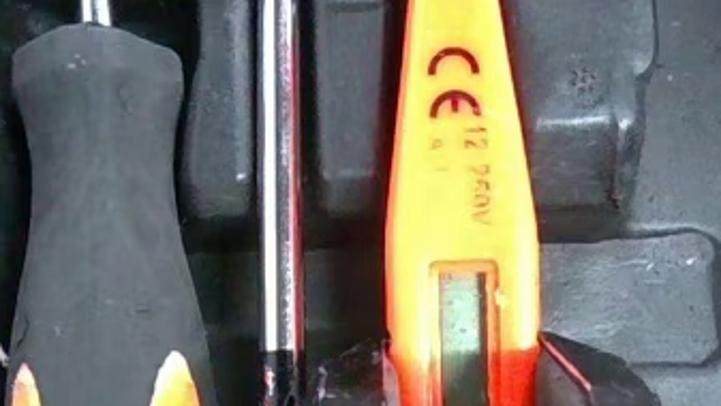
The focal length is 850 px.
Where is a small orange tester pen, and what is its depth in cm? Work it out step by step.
Position in the image: (463, 251)
Edge pixels: (388, 290), (538, 284)
Size in pixels = √((538 − 388)² + (290 − 284)²) = 150 px
Physical size ≈ 1.6 cm
Distance = focal length × physical size / size in pixels = 850 × 1.6 / 150 = 9.1 cm
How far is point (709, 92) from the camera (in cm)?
11.8
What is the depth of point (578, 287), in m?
0.114
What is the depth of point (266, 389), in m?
0.099
